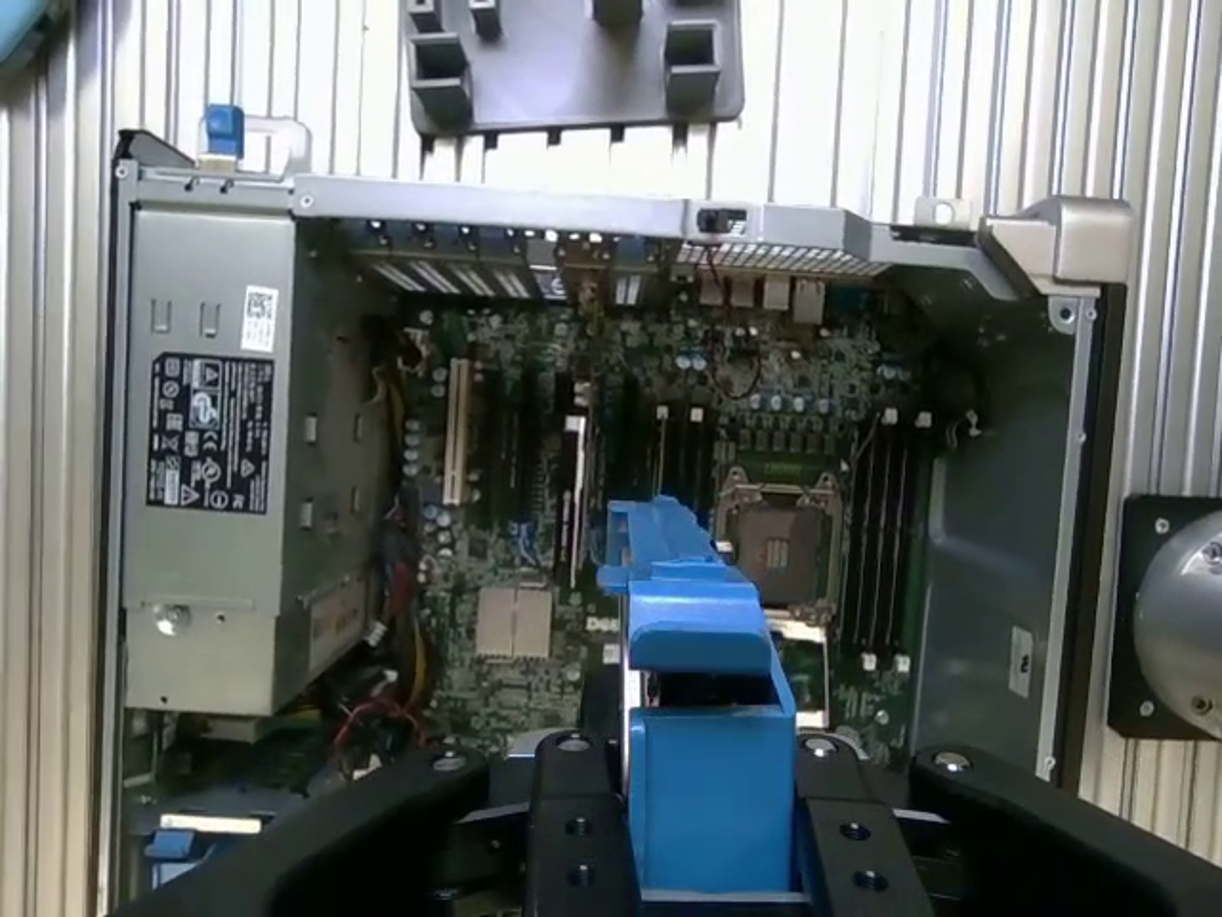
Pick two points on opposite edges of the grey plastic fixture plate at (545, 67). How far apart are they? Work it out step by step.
True span ≈ 20.2 cm
Edges: (409, 67), (741, 67)
Span in the image = 741 - 409 = 332 px
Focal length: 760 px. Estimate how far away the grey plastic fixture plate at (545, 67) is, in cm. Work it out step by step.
Depth = focal length × true span / span in the image = 760 × 20.2 / 332 = 46.2 cm
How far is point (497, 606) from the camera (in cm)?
46.2
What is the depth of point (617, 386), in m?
0.461
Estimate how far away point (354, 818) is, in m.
0.095
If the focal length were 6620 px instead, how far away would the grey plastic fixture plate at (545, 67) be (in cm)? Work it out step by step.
Depth = focal length × true span / span in the image = 6620 × 20.2 / 332 = 402.8 cm
